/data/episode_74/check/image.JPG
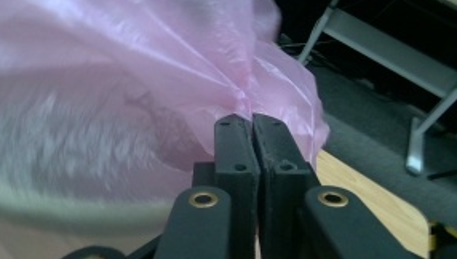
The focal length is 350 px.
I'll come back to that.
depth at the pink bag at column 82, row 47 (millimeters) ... 178
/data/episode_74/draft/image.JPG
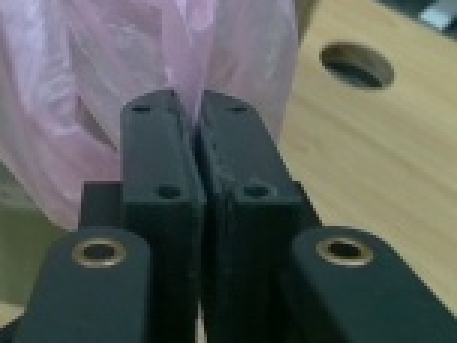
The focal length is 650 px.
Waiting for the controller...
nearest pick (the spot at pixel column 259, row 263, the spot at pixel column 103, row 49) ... spot at pixel column 259, row 263
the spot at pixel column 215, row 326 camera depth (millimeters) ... 86
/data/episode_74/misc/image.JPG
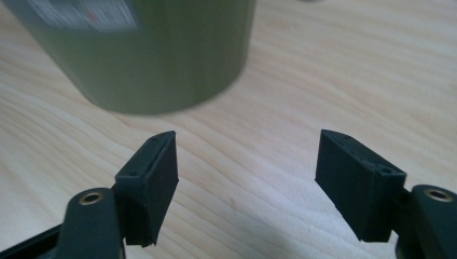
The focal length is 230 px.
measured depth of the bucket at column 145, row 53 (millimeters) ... 134
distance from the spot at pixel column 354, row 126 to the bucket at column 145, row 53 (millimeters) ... 153
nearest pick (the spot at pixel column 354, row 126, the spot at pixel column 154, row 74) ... spot at pixel column 154, row 74
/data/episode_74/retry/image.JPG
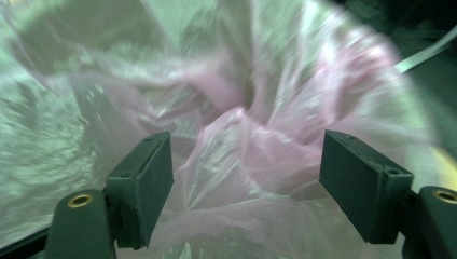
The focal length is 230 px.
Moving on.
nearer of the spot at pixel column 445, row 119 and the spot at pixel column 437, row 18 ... spot at pixel column 445, row 119
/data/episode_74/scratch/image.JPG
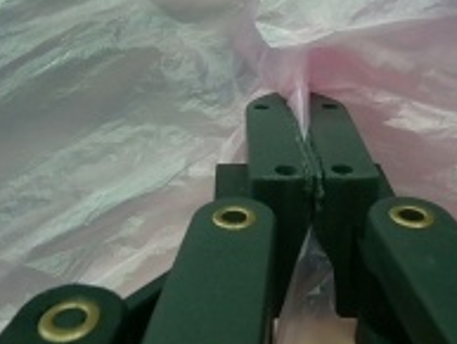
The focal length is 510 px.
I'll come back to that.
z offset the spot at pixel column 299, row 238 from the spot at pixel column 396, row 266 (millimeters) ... 23
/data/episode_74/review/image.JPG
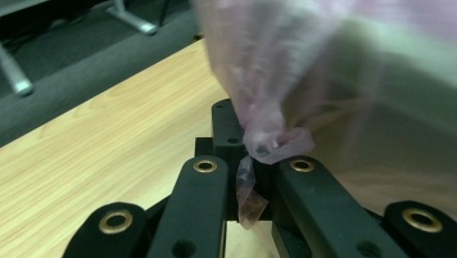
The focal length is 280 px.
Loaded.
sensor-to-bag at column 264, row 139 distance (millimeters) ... 84
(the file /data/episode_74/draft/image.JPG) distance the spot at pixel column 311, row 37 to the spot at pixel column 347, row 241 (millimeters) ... 387
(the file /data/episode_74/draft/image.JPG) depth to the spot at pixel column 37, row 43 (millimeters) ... 111
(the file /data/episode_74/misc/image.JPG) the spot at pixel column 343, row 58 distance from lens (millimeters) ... 223
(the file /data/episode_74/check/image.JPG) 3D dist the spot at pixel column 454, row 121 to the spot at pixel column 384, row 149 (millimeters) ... 528
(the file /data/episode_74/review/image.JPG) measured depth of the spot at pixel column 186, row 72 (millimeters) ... 364
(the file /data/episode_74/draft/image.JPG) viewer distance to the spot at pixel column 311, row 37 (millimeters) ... 448
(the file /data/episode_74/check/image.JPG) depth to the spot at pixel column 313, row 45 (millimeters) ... 1878
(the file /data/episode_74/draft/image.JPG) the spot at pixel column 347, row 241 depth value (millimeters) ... 76
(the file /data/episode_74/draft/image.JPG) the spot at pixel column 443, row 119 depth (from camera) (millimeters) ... 421
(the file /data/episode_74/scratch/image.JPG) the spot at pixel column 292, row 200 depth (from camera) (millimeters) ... 87
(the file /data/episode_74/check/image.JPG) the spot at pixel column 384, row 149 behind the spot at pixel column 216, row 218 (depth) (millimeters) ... 1621
